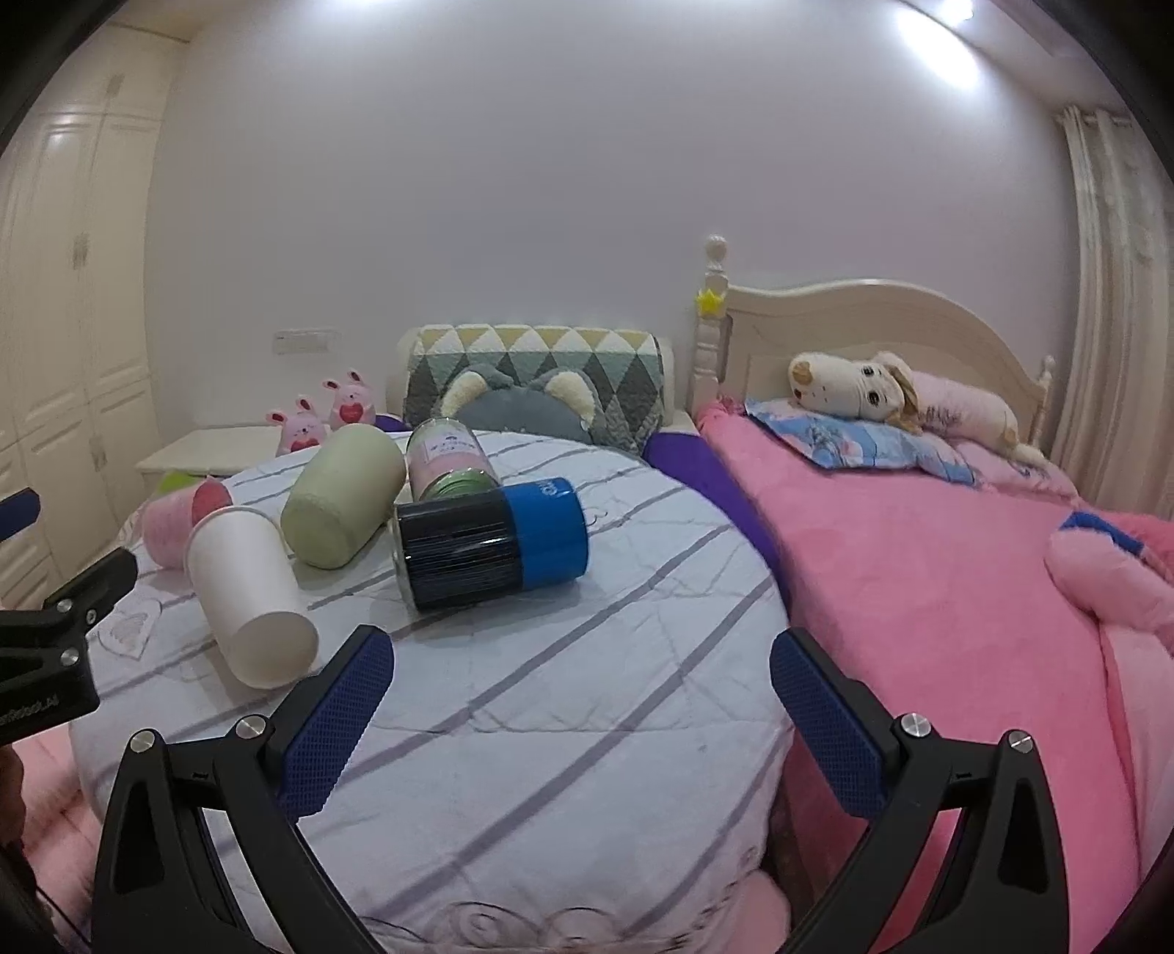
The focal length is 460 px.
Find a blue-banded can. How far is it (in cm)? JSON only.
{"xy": [470, 548], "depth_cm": 23.8}
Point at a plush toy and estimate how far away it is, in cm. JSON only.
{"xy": [303, 428], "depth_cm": 70.8}
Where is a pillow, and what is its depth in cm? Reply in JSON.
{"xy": [829, 442], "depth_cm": 90.6}
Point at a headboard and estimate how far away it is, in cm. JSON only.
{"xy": [752, 332], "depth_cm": 116.4}
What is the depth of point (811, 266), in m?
1.090
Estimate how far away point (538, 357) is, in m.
1.093
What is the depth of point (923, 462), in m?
0.916
